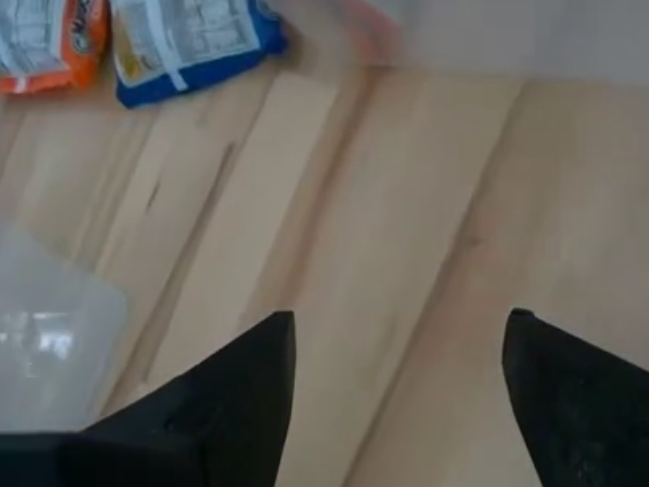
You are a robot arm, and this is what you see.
Prompt: Estimate depth: the surface at x=395, y=236. Reply in plain English.
Response: The depth of the surface at x=395, y=236 is 0.270 metres.

Prompt: depth from camera for the surface at x=137, y=332
Reply in plain English.
Response: The z-distance from the camera to the surface at x=137, y=332 is 0.325 metres.

Prompt: From this vantage point, how far off is the surface at x=118, y=318? Reply in plain English.
Response: From the viewpoint of this photo, the surface at x=118, y=318 is 0.331 metres away.

Prompt: Can you see whether the surface at x=537, y=465 or the surface at x=432, y=66 is farther from the camera? Reply in plain English.
Response: Checking the surface at x=537, y=465 against the surface at x=432, y=66, the farther from the camera turns out to be the surface at x=432, y=66.

